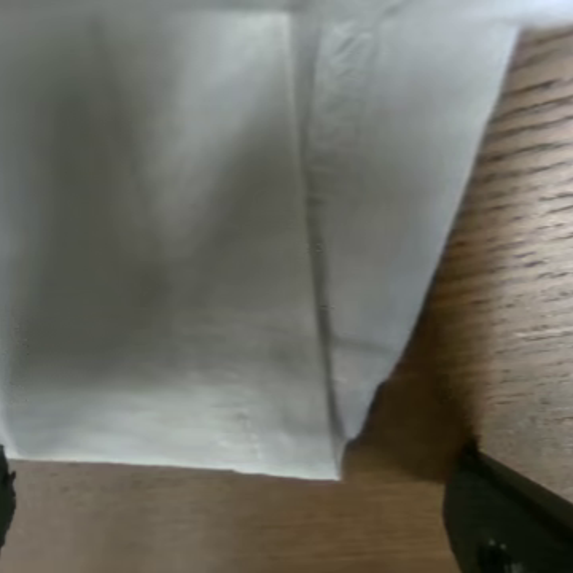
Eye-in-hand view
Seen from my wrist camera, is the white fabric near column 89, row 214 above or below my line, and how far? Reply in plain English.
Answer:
That's 2.0 inches up, gripper frame.
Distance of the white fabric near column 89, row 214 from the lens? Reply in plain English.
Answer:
Maybe 2.7 inches.
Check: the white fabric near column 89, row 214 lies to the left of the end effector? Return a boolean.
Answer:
True
